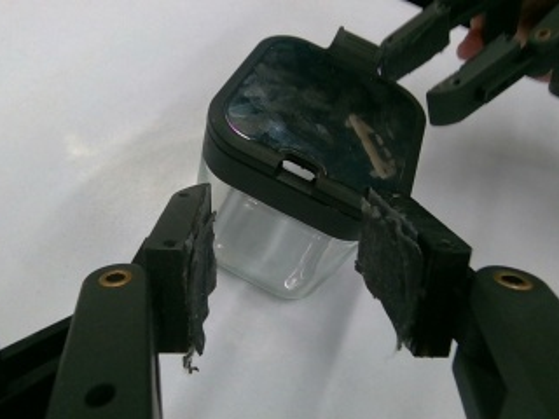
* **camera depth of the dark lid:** 137 mm
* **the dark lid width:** 76 mm
